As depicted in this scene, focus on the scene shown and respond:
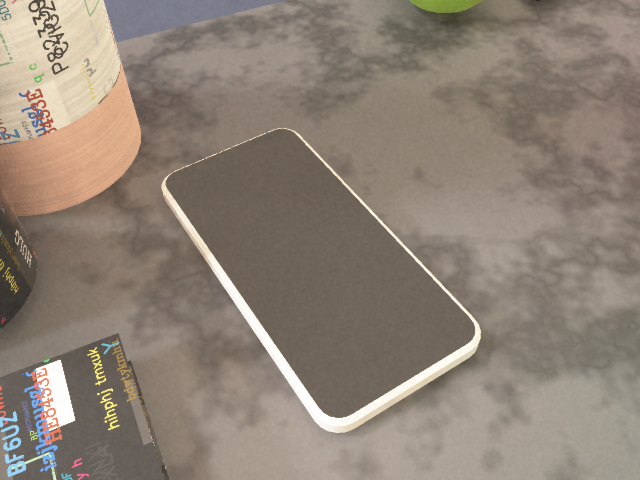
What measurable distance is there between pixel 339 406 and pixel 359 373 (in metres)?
0.014

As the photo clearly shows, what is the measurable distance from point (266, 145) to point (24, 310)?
4.82 inches

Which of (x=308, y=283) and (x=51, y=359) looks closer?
(x=51, y=359)

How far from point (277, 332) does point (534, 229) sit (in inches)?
4.62

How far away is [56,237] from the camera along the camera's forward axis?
28.3 centimetres

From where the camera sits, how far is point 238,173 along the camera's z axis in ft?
0.964

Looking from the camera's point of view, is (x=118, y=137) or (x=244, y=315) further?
(x=118, y=137)

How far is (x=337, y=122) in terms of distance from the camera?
0.328 meters

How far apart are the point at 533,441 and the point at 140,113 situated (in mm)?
235

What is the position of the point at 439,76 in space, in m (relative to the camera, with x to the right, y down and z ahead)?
(0.062, -0.085, 0.350)

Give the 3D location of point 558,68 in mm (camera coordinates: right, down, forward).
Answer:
(124, -89, 352)

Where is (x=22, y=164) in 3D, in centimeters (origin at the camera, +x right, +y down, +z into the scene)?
(-11.9, -3.0, 27.1)

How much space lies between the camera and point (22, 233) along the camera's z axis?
0.256m

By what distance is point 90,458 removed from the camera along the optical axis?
20.0cm

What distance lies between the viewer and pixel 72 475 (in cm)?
19.7

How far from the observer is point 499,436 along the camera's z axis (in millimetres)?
221

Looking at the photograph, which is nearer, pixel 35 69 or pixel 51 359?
pixel 51 359

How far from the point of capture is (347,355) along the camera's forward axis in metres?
0.233

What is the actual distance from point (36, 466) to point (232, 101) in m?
0.201

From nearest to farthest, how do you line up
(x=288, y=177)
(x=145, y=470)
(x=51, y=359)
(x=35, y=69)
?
(x=145, y=470) → (x=51, y=359) → (x=35, y=69) → (x=288, y=177)

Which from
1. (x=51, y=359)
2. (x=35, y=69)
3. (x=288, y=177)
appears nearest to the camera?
(x=51, y=359)

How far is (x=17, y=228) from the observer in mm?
250

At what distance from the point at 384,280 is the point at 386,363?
3.6 centimetres
